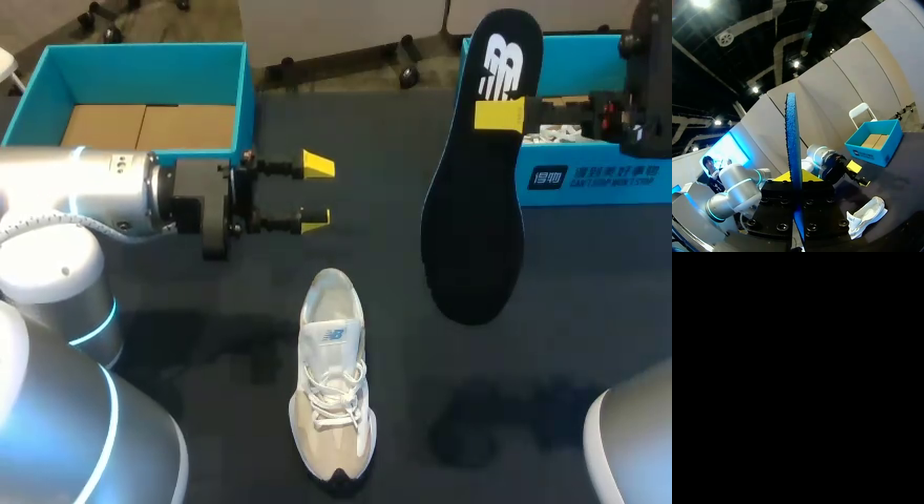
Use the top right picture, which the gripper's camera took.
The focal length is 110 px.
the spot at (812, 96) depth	204 cm
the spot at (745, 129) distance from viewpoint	195 cm
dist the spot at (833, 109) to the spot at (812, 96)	47 cm
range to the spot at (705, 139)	453 cm
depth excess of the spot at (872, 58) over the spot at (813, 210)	147 cm
